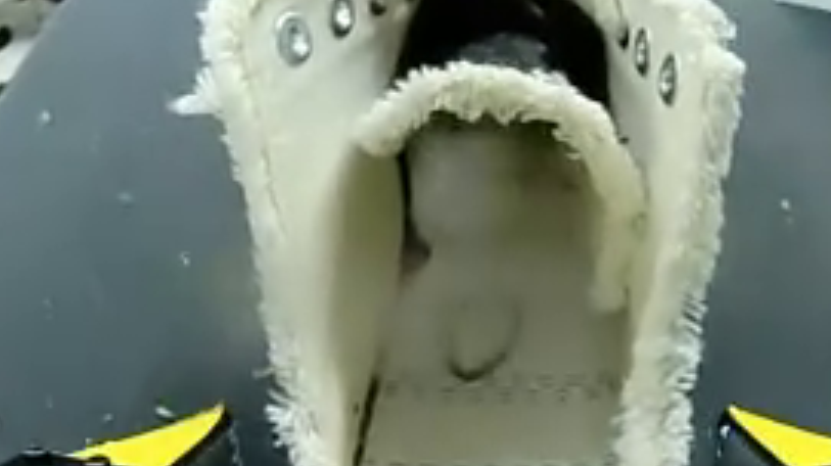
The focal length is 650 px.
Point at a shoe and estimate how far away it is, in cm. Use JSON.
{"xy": [473, 99], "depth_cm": 11.2}
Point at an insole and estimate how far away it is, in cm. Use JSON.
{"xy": [489, 443], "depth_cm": 14.8}
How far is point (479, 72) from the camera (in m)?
0.110
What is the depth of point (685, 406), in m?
0.108
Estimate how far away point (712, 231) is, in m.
0.104
